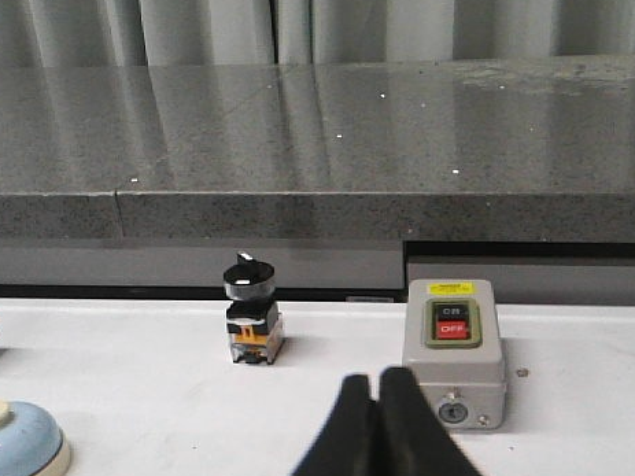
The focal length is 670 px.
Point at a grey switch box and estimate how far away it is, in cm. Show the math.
Pixel: (453, 350)
Endpoints: (403, 353), (502, 353)
Span in pixels = 502 − 403 = 99 px
Physical span ≈ 5.6 cm
Distance from the camera = focal length × physical span / span in pixels = 670 × 5.6 / 99 = 37.9 cm
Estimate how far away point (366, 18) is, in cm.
107.5
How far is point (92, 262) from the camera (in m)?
0.563
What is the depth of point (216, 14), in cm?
106.1
